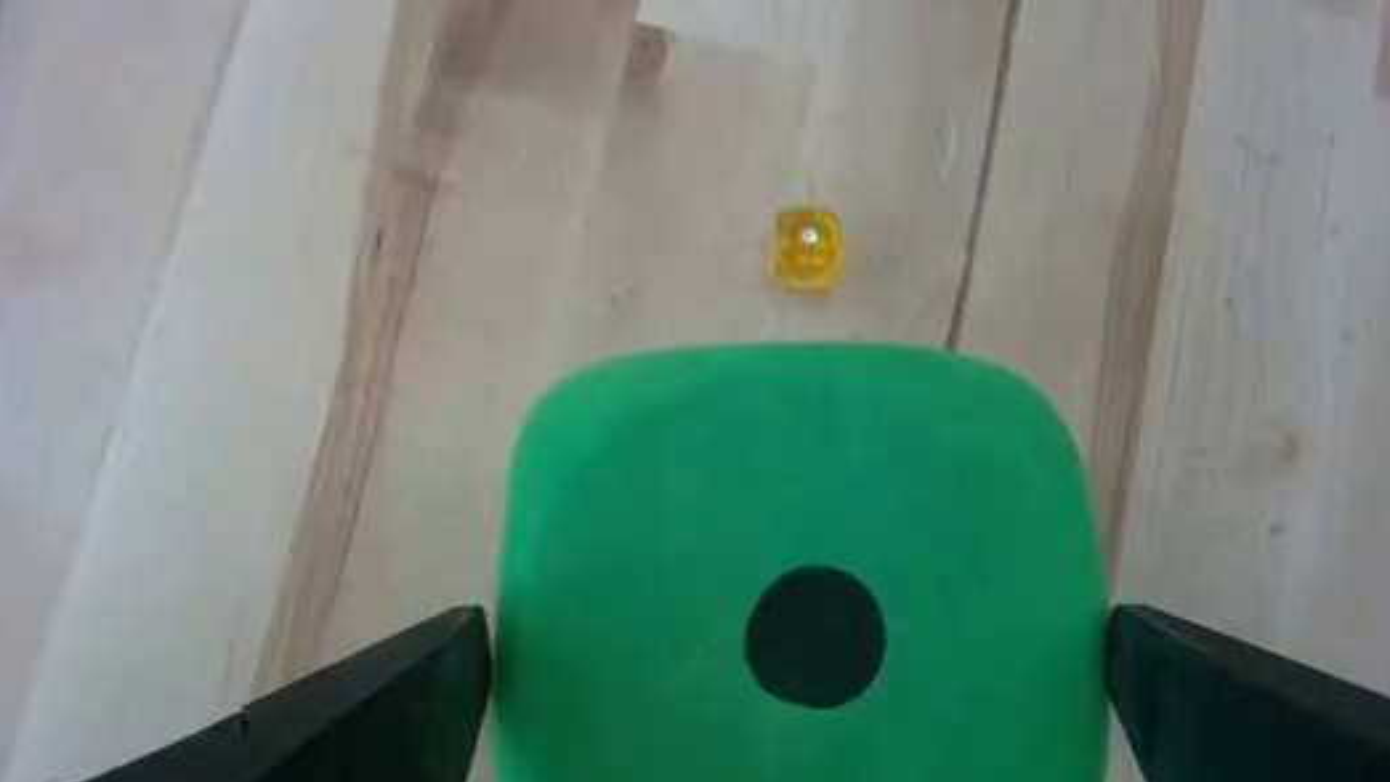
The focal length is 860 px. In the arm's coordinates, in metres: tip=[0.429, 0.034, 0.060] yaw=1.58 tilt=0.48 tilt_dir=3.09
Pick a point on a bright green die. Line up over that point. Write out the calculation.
Bright green die: at (798, 639)
Spot straight below the gripper: (804, 636)
Gap right in the picture: about -0.002 m
Gap up in the picture: about 0.000 m
Picture right, in the arm's axes = (cos(yaw), sin(yaw)) = (cos(1.58), sin(1.58)) = (-0.009, 1.000)
Picture up, in the arm's axes = (-sin(yaw), cos(yaw)) = (-1.000, -0.009)
Move = gap right * picture right + gap up * picture up = -0.002 * (-0.009, 1.000) + 0.000 * (-1.000, -0.009) = (0.000, -0.002) m
New position = tip + move = (0.429, 0.034) + (0.000, -0.002) = (0.429, 0.032) m
Distance to move = sqrt(0.000^2 + (-0.002)^2) = 0.002 m
Lined up before moving (within 0.02 m)? 0.002 < 0.02, so yes
